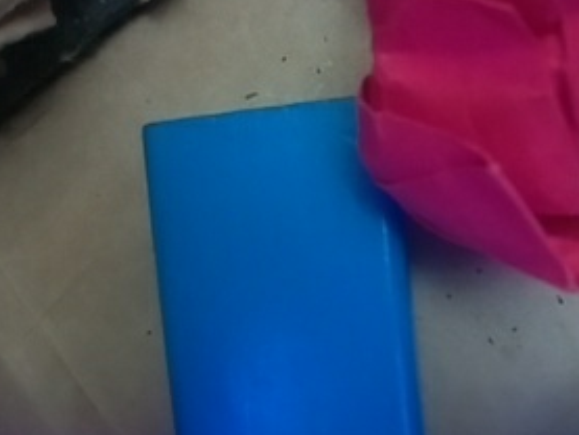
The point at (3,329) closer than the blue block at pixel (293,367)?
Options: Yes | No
No
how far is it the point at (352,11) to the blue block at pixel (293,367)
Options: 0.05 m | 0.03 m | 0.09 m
0.05 m
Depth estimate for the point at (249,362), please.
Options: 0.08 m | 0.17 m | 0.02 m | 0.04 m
0.08 m
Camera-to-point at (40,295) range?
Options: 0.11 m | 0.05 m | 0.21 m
0.11 m
